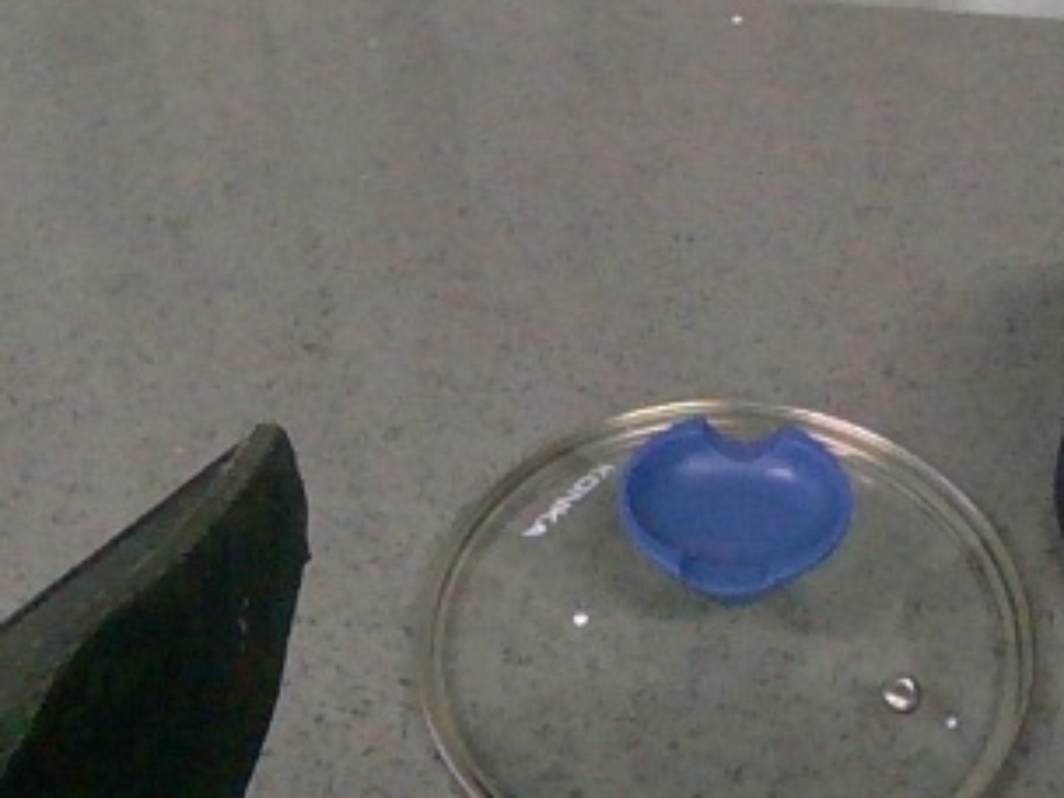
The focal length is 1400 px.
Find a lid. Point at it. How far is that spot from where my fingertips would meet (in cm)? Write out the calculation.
Where the fingertips would meet: pixel (844, 487), depth ≈ 10.2 cm
Lid: pixel (729, 645), depth ≈ 38.5 cm
Forward = object depth - fingertip depth = 38.5 - 10.2 = 28.3 cm
Right of the fingertips ≈ -0.7 cm
Down from the fingertips ≈ 10.3 cm
Distance = sqrt(forward^2 + right^2 + down^2) = sqrt(28.3^2 + (-0.7)^2 + 10.3^2) = 30.1 cm
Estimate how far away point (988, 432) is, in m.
0.46
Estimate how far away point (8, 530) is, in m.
0.42
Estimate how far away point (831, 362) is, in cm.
49.4
